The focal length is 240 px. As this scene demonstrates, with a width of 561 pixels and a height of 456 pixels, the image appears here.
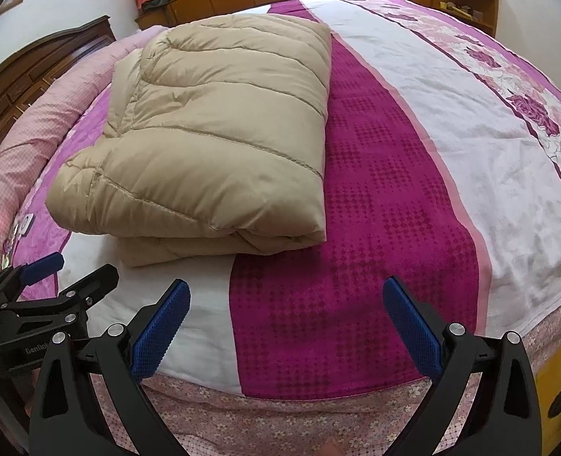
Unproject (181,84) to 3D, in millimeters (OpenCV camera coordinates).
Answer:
(-78, -109, 147)

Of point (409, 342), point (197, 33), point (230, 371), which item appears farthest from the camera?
point (197, 33)

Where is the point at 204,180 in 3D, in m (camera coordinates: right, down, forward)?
(-0.038, -0.023, 0.111)

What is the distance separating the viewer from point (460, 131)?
0.19m

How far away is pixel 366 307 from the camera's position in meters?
0.14

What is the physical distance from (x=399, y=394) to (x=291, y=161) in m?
0.17

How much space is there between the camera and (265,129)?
119 millimetres

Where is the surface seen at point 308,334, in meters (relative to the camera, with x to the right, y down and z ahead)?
(0.018, 0.070, 0.143)

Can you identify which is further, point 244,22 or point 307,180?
point 244,22

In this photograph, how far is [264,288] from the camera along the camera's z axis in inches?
6.17

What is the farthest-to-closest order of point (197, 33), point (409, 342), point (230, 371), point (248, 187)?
point (197, 33) > point (230, 371) > point (248, 187) > point (409, 342)

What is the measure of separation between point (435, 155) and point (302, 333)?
196 millimetres

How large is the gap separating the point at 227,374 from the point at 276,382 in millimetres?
35

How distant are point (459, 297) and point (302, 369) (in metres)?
0.12

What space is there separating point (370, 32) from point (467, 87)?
293 mm

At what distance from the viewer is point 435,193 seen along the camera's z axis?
0.17 metres

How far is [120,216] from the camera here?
122 mm

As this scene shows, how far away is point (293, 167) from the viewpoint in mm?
119

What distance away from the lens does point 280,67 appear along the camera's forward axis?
0.459 ft

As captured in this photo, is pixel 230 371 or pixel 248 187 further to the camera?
pixel 230 371

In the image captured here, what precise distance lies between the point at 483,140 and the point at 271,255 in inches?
10.24

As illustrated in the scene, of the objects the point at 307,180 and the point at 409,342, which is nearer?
the point at 409,342

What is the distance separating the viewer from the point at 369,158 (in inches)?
7.96
